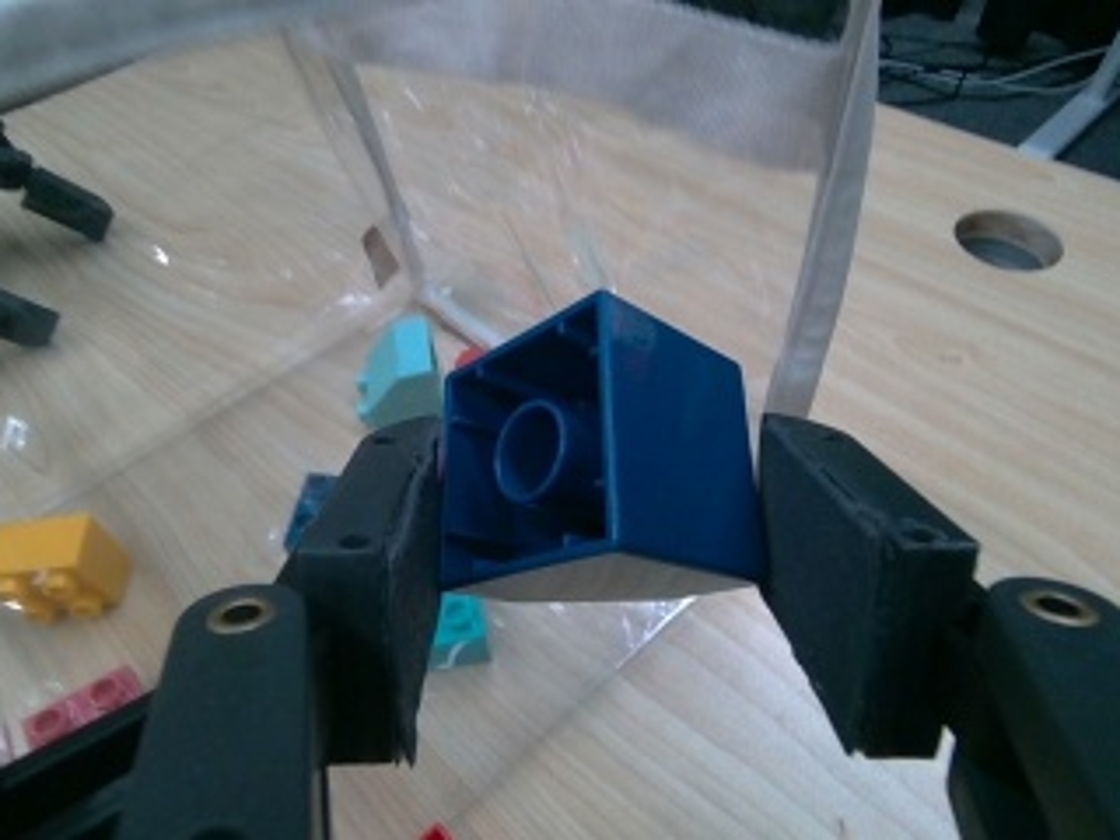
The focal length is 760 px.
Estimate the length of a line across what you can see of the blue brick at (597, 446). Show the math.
Actual size ≈ 4.0 cm
Edges: (439, 446), (747, 446)
Size in the image = 747 − 439 = 308 px
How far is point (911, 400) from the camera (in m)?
0.31
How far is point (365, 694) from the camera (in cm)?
7.2
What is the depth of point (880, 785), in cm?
21.9
